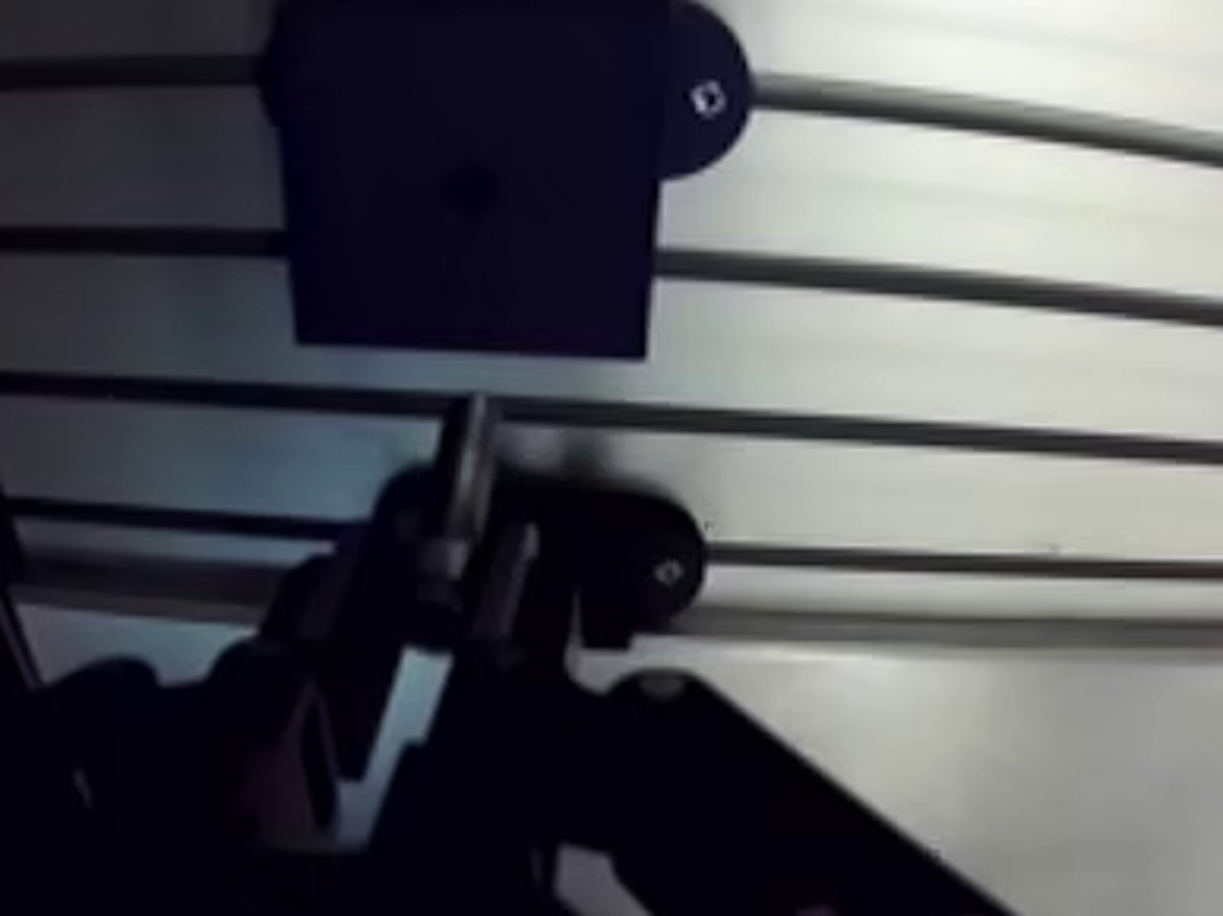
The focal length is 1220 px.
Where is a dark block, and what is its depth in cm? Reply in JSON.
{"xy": [466, 55], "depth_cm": 21.2}
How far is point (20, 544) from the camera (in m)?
0.38
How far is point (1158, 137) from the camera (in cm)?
29.7
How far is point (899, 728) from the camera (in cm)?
41.4
